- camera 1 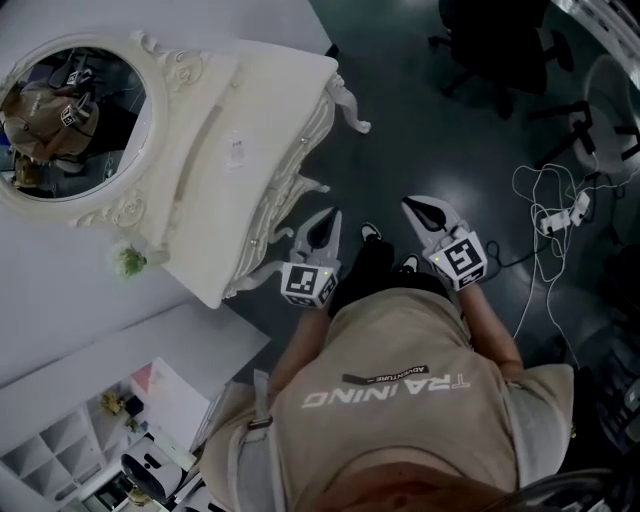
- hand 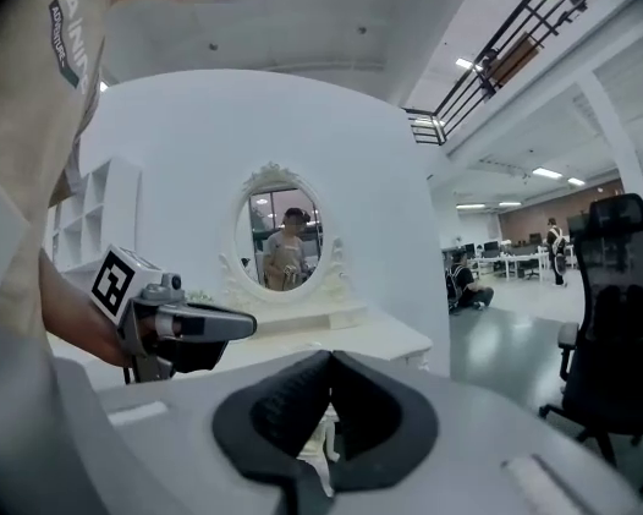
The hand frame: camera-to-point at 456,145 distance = 234.3 cm
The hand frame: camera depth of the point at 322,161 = 96.9 cm
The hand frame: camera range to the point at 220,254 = 92.0 cm
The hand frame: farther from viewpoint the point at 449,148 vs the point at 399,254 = the point at 449,148
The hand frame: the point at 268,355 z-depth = 61.6 cm
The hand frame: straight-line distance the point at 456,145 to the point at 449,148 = 18.2 cm
